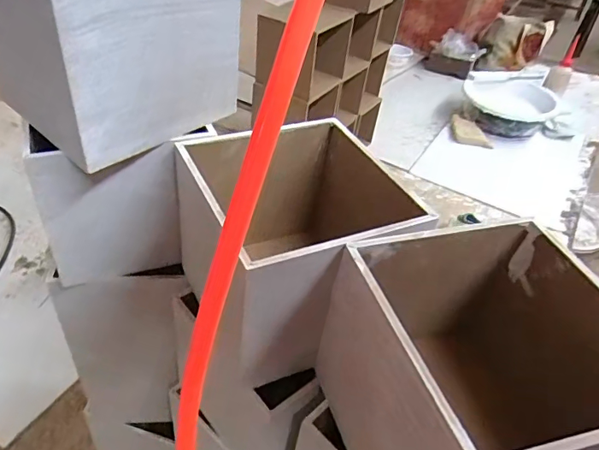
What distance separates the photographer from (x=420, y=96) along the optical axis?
1.342m

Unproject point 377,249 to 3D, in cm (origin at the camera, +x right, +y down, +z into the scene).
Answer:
(3.8, 1.2, 24.0)

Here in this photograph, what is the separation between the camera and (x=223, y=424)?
367 millimetres

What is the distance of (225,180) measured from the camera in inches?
12.30

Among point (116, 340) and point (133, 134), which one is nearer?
point (133, 134)

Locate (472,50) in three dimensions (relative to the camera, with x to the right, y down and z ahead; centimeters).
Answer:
(51.1, -51.8, 147.0)

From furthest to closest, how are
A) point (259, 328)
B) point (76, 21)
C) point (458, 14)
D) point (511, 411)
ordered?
point (458, 14) → point (511, 411) → point (259, 328) → point (76, 21)

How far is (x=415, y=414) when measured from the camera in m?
0.194

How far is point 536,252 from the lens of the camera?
0.267 metres

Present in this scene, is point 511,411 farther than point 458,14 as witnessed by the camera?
No

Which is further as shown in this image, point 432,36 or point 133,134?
point 432,36

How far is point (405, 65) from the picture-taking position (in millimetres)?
1428

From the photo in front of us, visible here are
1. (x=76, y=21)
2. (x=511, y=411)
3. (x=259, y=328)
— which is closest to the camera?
(x=76, y=21)

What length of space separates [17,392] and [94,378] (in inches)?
10.08

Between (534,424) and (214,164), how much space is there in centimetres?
25.0

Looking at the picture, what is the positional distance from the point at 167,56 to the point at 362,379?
0.637ft

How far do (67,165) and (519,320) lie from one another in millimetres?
282

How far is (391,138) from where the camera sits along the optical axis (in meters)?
1.122

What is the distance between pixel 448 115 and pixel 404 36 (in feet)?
1.552

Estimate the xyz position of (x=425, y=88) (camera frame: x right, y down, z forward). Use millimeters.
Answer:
(357, -388, 1396)

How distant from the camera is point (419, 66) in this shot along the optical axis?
57.75 inches

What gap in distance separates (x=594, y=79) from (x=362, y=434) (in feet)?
5.501

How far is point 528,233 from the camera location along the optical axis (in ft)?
0.884
